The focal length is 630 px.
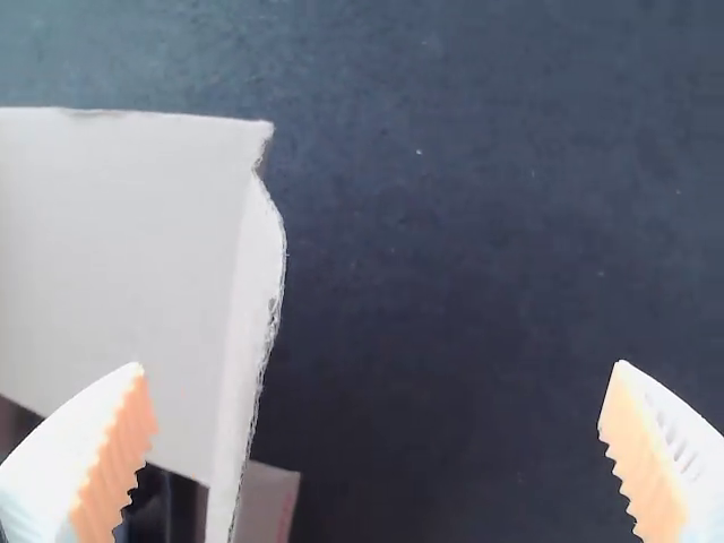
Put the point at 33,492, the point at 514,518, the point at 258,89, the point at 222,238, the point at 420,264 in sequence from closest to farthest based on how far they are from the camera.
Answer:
the point at 33,492, the point at 222,238, the point at 514,518, the point at 420,264, the point at 258,89

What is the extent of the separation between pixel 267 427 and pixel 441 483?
90 mm

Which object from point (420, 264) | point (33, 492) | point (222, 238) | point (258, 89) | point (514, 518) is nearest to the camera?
point (33, 492)

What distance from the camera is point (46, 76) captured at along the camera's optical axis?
0.382m

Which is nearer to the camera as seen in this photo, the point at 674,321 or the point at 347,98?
the point at 674,321

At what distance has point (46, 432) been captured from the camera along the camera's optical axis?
0.097 m

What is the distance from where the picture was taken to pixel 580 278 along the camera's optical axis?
29.7cm

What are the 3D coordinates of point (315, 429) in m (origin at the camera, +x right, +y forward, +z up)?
(-0.027, 0.297, -0.070)

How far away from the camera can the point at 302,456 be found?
29.5cm

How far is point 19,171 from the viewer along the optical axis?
21.6 cm

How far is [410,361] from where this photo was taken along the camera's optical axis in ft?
0.981

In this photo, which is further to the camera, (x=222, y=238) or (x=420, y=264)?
(x=420, y=264)

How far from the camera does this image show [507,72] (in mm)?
330

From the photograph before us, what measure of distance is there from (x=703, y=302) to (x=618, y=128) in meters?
0.107

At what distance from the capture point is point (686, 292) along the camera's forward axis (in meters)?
0.286

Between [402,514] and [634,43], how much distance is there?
302mm

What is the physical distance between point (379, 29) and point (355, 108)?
0.190 feet

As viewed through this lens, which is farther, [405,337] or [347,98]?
[347,98]

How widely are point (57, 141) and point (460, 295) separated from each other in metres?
0.201

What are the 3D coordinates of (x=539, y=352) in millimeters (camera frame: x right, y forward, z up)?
(81, 291, -33)

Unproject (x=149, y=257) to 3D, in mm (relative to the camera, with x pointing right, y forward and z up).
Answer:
(-75, 202, 9)

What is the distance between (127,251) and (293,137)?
15.6cm

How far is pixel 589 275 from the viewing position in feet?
0.972
